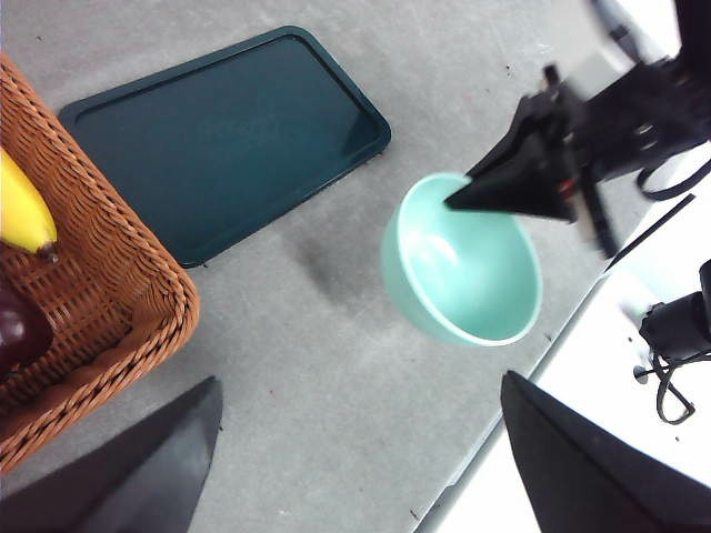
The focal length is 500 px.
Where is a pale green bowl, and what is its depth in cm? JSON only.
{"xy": [460, 269], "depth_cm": 41.7}
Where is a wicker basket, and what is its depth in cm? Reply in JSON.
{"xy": [117, 299], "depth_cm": 34.9}
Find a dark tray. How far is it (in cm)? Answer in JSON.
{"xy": [216, 143], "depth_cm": 44.1}
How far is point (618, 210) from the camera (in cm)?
62.1
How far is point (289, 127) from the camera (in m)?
0.48
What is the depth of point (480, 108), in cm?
60.0
